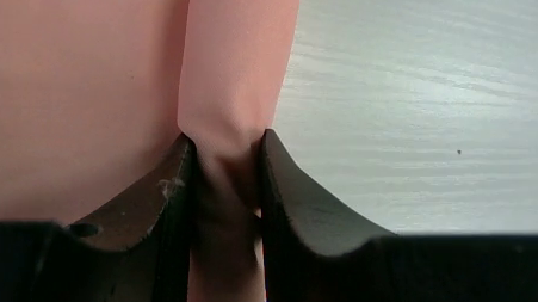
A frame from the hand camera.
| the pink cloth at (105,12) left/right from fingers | left by 37 millimetres |
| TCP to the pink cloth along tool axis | 29 millimetres |
